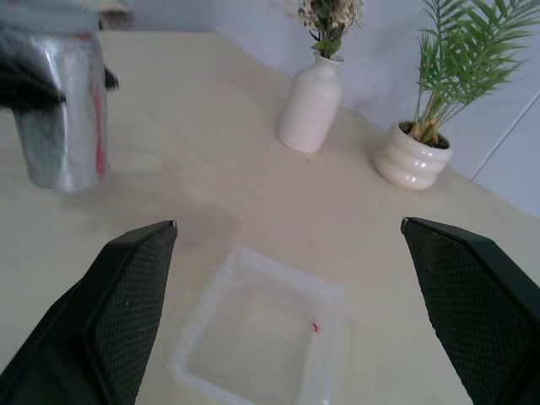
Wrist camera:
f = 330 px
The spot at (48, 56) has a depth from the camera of 20.0 cm.
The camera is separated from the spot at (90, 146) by 24.5 cm.
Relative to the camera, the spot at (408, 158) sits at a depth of 48.9 cm.
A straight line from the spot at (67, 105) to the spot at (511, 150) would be 64.0 cm long.
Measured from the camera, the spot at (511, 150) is 55.6 cm away.
